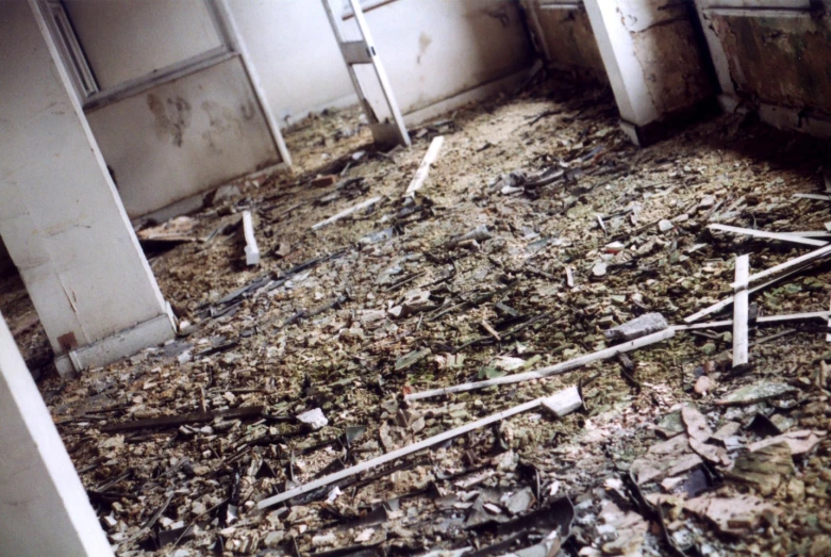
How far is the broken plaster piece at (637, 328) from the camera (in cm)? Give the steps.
Edges: (606, 338), (665, 318)
Physical size: about 30.9 cm
Apparent size = sqrt((665 - 606)^2 + (338 - 318)^2) = 62 px
Focal length: about 710 px
Depth = focal length * physical size / apparent size = 710 * 30.9 / 62 = 353.9 cm
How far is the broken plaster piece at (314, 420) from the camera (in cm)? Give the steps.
Edges: (297, 419), (320, 408)
Physical size: about 14.1 cm
Apparent size = sqrt((320 - 297)^2 + (419 - 408)^2) = 25 px
Depth = focal length * physical size / apparent size = 710 * 14.1 / 25 = 400.4 cm
